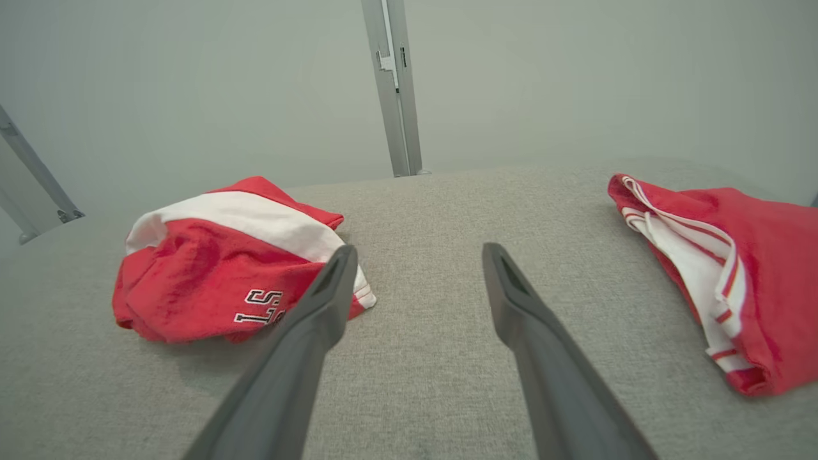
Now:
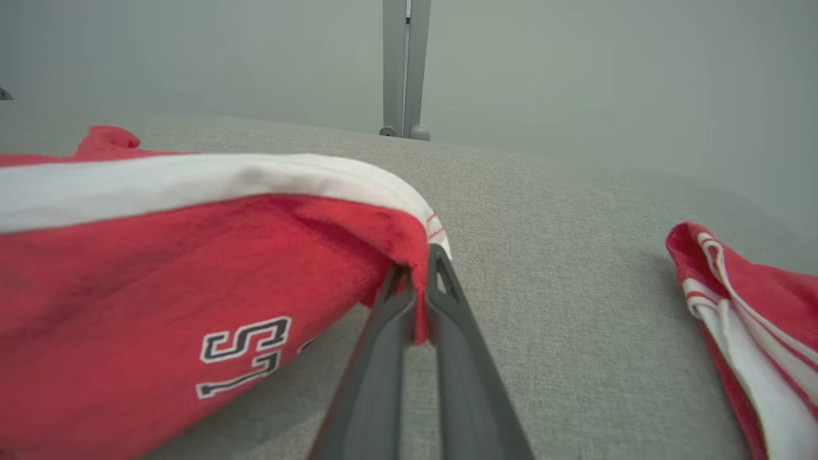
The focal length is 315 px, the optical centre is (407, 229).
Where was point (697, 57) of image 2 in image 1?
[626, 66]
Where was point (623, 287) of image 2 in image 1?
[585, 226]
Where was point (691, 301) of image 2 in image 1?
[628, 220]
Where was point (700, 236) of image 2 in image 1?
[623, 179]
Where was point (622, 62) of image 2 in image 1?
[569, 85]
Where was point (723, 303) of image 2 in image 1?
[646, 214]
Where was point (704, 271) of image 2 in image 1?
[634, 201]
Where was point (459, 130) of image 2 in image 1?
[456, 165]
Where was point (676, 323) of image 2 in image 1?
[625, 239]
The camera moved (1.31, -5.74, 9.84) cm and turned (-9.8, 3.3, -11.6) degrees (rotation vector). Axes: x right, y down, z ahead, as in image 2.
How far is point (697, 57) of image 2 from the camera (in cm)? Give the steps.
In image 1: (626, 66)
Lens distortion: too large to triangulate
Depth ≈ 41.9 cm
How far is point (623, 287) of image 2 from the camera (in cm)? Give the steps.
In image 1: (585, 226)
Lens distortion: small
Corrected for the turn = (585, 226) rotated by (9.8, -3.3, 11.6) degrees = (565, 206)
Parallax in y = 206 − 287 = -81 px
Pixels from centre = 206 − 229 = -23 px
Depth = (focal length × move down − pixels from centre × move ahead) ÷ parallax = (315 × (-5.74) − (-23) × 9.84) ÷ (-81) = (-1808.1 − (-226.32)) ÷ (-81) = -1581.78 ÷ (-81) = 19.5 cm
